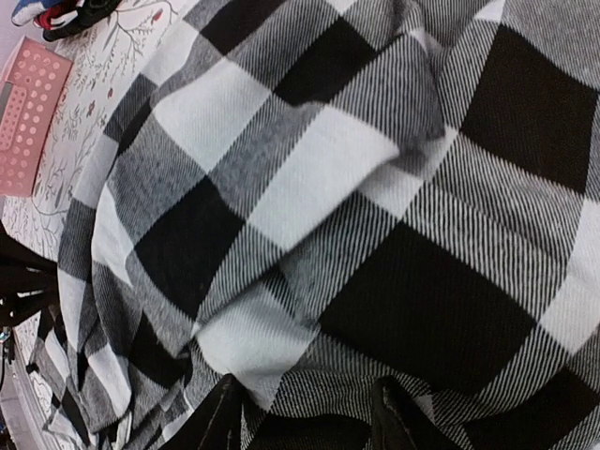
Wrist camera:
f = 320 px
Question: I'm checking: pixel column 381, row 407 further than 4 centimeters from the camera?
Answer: Yes

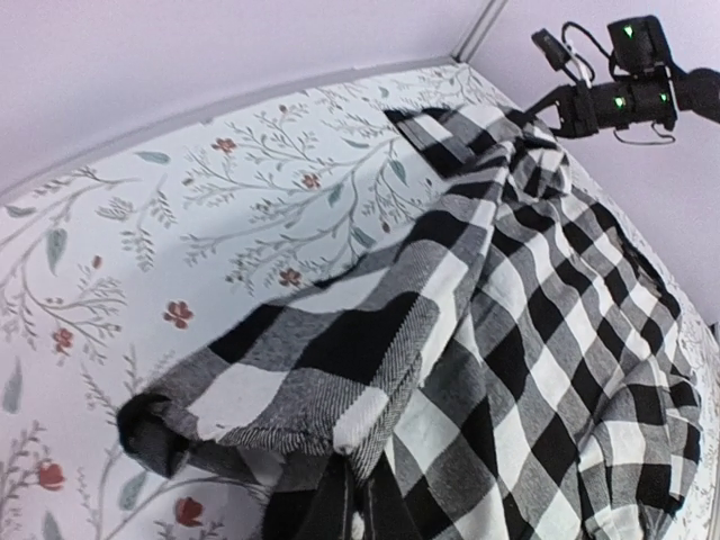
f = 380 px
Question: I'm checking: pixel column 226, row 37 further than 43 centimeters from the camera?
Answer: No

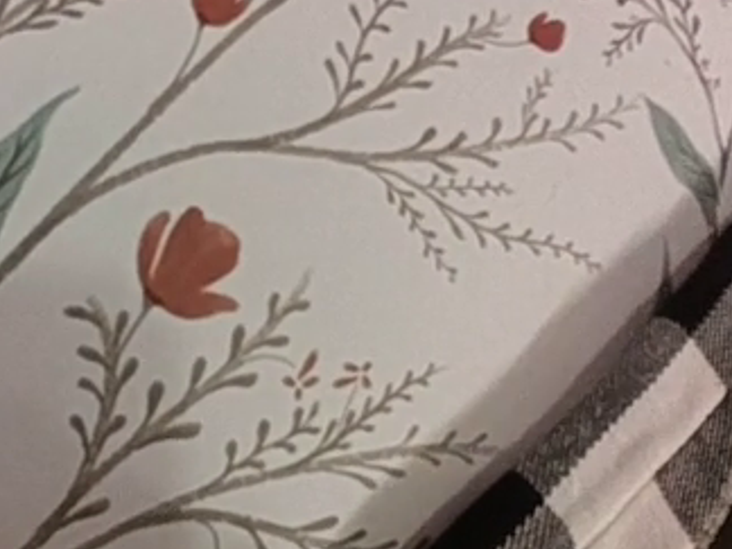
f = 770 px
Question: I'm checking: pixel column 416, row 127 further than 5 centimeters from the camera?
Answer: Yes

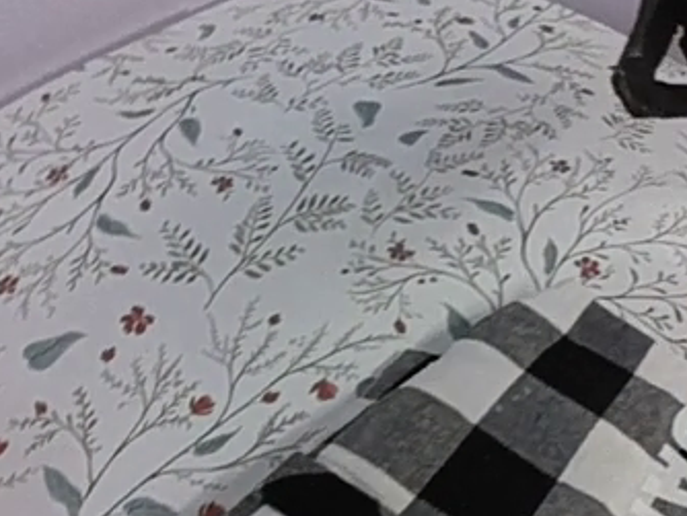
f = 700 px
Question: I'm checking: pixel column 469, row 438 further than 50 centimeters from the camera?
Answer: No

